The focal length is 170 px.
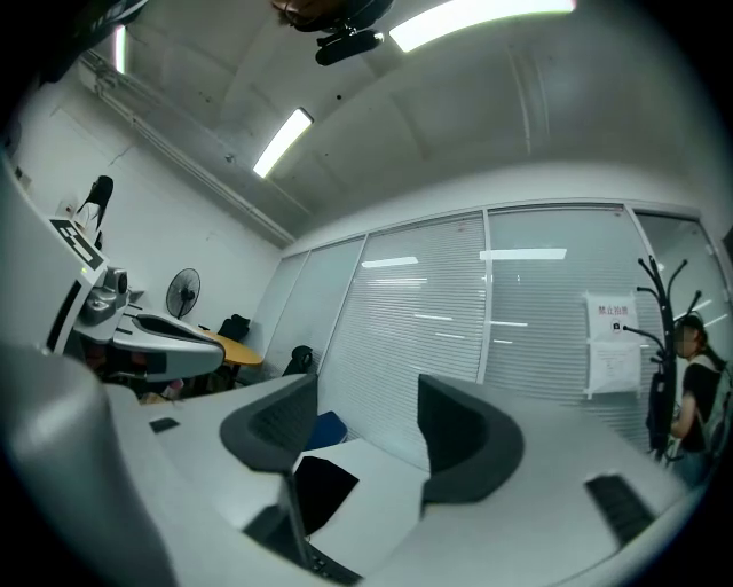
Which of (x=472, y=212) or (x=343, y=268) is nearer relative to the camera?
(x=472, y=212)

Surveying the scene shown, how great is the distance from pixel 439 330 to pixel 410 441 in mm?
617

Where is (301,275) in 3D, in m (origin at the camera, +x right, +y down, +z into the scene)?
(-0.851, -0.206, 2.161)

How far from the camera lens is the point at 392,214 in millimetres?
1573

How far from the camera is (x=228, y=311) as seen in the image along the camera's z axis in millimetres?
2452

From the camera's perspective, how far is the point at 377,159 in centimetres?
196.5

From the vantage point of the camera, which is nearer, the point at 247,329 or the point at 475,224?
the point at 475,224

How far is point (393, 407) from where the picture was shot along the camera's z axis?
847mm

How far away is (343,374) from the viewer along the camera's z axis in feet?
3.732

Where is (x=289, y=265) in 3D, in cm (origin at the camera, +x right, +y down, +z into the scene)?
(-125.0, -42.0, 261.2)

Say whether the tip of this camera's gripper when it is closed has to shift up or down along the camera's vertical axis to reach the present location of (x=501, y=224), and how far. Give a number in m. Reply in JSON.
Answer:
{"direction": "up", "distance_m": 0.489}

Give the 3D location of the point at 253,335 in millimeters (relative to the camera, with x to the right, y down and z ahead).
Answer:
(-1763, 683, 2356)

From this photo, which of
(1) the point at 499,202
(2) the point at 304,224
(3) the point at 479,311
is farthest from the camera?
(2) the point at 304,224

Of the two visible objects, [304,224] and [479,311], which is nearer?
[479,311]

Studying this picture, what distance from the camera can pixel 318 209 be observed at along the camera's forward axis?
2940 millimetres

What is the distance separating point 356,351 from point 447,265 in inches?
32.95

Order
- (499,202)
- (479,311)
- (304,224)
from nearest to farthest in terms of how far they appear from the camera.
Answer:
(479,311), (499,202), (304,224)

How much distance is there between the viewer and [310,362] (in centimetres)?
133.4

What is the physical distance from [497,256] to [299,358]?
152.5 centimetres

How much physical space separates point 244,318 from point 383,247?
8.871 feet

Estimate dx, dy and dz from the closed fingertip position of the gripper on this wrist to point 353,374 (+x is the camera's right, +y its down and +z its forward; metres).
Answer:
(-0.084, 0.505, 0.984)

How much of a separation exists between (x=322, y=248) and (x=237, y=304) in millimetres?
1873

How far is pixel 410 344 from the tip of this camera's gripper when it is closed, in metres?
0.929

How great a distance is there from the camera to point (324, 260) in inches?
77.75

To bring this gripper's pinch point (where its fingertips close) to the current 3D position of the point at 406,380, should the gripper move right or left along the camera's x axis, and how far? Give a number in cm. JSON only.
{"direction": "right", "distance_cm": 22.4}

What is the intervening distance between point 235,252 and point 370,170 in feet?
8.459

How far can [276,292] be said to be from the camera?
2.450 metres
